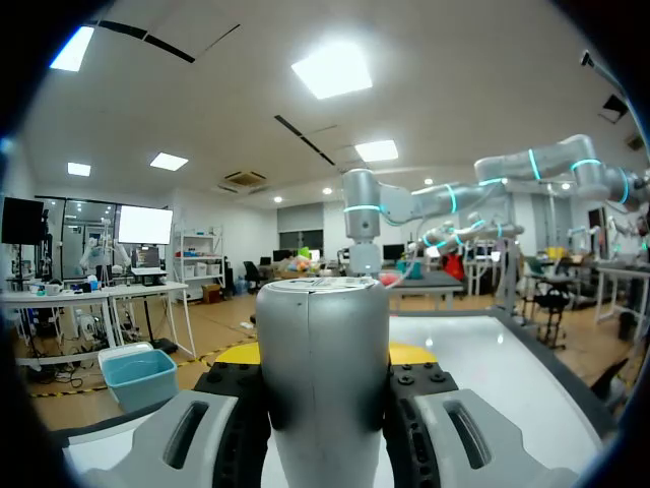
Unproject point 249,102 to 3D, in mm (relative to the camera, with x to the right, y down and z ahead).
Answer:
(-870, -1612, 1792)

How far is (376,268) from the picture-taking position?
22.12 inches

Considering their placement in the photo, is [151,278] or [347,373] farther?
[151,278]

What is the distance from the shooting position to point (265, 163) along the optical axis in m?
3.395

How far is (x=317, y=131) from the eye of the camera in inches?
100.91

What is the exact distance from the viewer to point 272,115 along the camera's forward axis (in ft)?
6.902

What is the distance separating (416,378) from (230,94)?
249.7 centimetres

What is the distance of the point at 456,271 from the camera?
382.5cm

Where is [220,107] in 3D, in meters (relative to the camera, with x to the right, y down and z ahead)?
(-1.211, -1.602, 1.763)

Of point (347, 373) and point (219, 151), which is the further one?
point (219, 151)

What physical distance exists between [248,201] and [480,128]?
5296mm

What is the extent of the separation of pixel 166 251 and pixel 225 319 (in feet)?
8.040

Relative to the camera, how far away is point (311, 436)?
60 millimetres

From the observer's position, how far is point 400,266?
1916 mm

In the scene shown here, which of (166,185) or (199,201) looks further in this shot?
(199,201)

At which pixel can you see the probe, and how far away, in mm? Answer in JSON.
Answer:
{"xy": [325, 377], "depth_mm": 63}

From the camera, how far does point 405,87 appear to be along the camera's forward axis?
163.3cm

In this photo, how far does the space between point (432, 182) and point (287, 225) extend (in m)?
3.882
